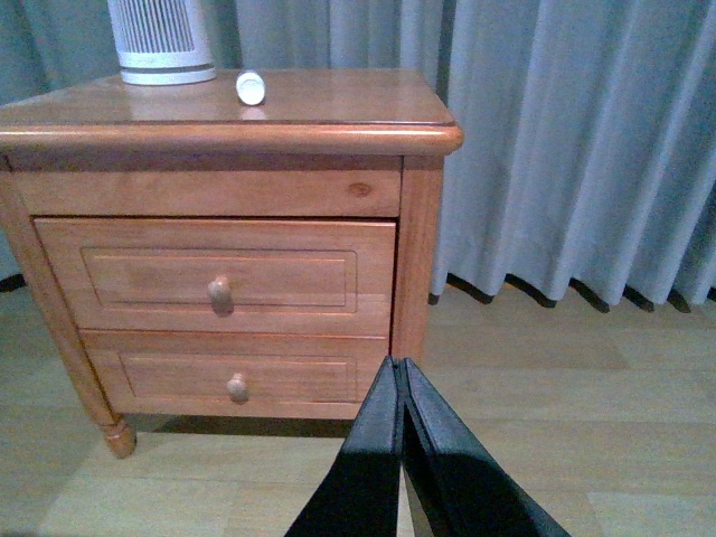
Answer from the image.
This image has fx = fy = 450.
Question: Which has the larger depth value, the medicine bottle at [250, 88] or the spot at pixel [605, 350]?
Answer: the spot at pixel [605, 350]

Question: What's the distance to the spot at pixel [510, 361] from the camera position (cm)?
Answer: approximately 87.5 centimeters

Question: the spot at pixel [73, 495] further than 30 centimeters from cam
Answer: yes

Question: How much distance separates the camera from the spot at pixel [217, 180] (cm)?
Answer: approximately 43.4 centimeters

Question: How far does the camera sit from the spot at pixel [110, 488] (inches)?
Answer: approximately 25.3 inches

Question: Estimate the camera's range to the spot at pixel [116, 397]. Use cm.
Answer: approximately 60.1 centimeters

